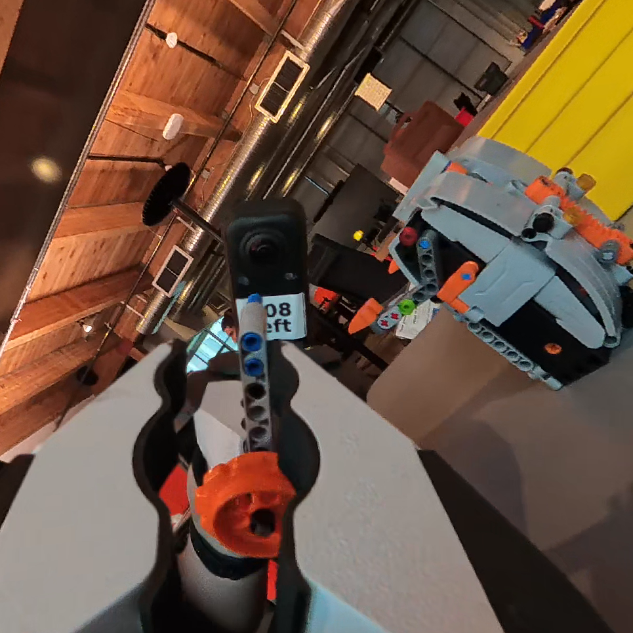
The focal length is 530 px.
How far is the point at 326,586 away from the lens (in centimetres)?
6.7

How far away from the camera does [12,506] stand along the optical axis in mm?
73

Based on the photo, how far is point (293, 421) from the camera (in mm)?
101

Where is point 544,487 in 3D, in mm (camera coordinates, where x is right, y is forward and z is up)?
(93, 230, -75)

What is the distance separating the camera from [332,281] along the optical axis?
2.269 m

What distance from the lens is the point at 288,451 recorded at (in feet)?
0.336

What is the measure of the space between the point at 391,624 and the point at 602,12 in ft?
1.286

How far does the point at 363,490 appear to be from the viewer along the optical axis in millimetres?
85

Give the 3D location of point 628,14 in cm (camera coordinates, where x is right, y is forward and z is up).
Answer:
(17.1, 36.3, 16.4)

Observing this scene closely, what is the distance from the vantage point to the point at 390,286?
2.261 metres

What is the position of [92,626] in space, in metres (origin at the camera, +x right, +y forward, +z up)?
(-0.028, 0.057, -0.039)

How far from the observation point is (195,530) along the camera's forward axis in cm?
28.8

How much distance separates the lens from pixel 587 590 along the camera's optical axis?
170 mm
